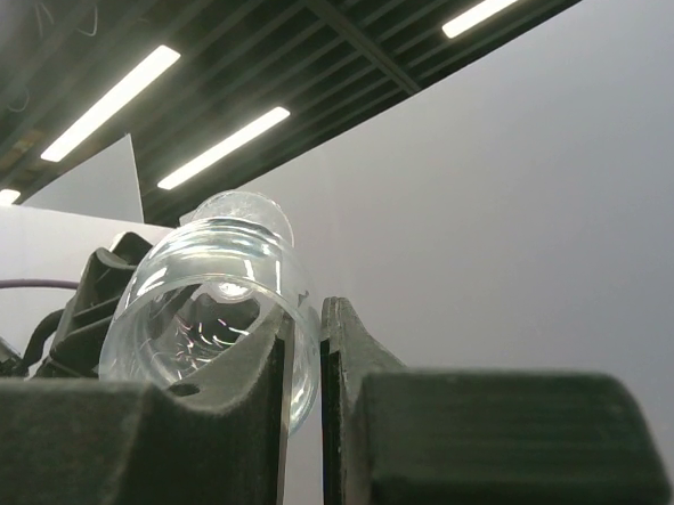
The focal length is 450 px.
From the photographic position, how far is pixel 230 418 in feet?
0.165

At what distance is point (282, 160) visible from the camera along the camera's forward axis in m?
3.217

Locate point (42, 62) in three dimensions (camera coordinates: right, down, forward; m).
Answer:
(-1.320, -0.854, 1.990)

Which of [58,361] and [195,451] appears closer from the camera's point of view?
[195,451]

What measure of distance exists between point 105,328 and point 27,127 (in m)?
2.673

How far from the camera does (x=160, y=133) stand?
8.878ft

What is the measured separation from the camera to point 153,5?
1.826 meters

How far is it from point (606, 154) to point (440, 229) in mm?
227

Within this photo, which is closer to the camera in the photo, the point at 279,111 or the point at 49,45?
the point at 49,45

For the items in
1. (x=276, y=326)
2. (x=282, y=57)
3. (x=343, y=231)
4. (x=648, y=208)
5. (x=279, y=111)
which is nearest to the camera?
(x=276, y=326)

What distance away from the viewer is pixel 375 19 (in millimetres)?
2135

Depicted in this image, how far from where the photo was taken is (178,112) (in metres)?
2.565

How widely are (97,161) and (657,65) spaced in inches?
45.78

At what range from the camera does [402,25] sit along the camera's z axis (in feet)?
7.113

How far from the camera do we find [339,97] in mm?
2683

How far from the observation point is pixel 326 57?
234.2 cm

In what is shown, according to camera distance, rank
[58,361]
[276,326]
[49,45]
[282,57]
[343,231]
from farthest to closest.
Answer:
1. [282,57]
2. [49,45]
3. [343,231]
4. [58,361]
5. [276,326]

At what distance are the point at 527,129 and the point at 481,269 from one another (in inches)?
7.82

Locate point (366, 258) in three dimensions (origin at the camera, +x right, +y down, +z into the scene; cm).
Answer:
(4.8, 0.9, 72.1)

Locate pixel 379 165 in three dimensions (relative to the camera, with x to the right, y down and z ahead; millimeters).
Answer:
(69, -141, 732)

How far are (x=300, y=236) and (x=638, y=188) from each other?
50.8 centimetres

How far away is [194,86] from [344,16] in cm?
87.3

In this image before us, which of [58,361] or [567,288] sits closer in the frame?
[58,361]
